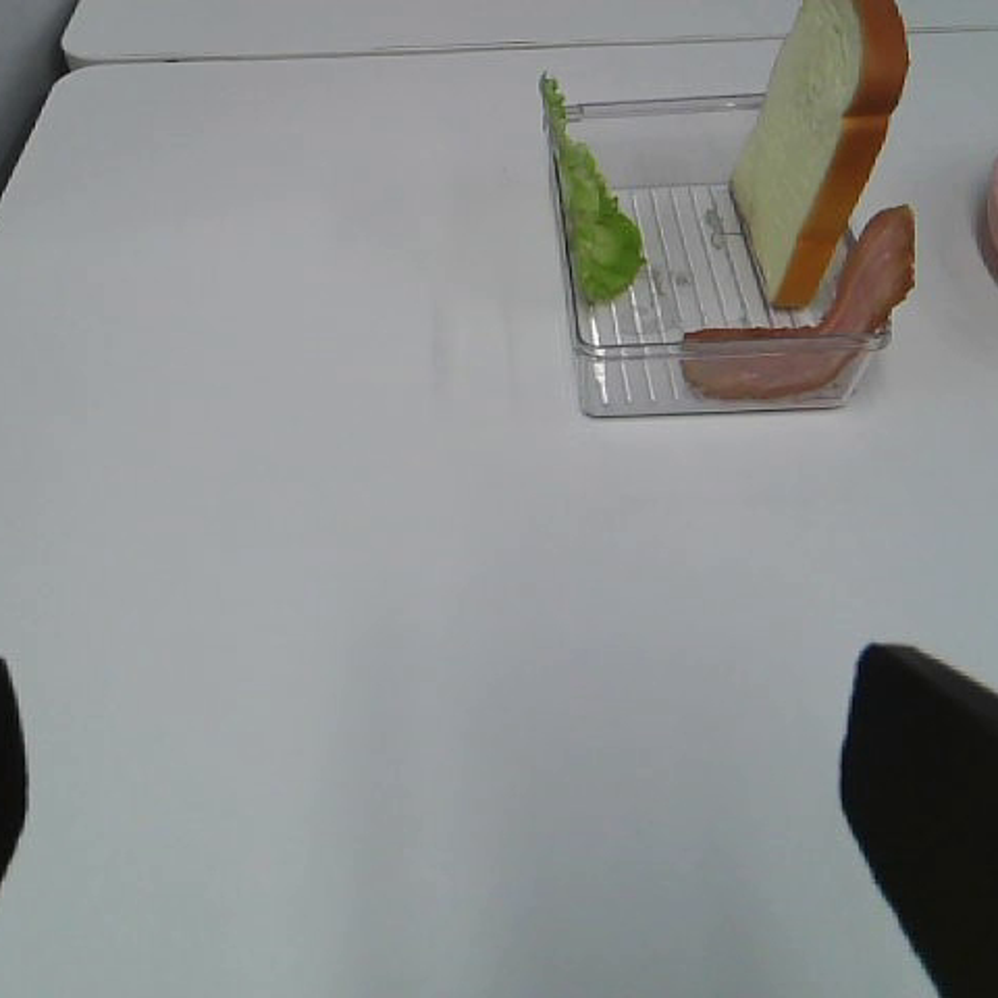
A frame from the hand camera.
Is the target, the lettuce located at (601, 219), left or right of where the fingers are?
Right, as far as I can tell.
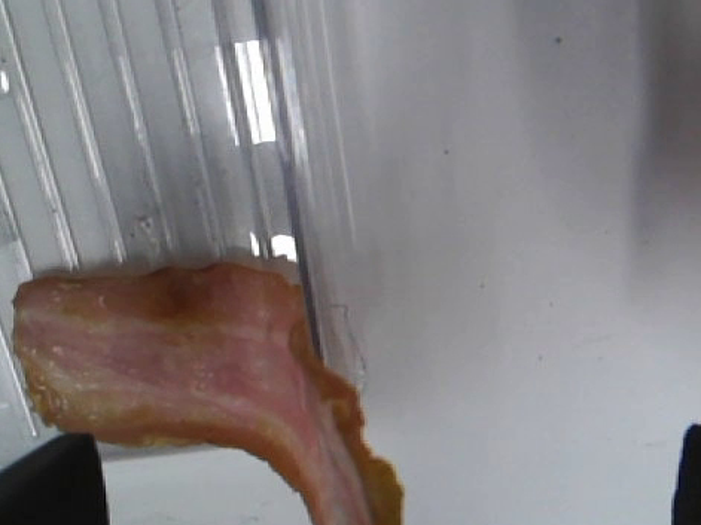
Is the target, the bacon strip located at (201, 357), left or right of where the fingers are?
Left, as far as I can tell.
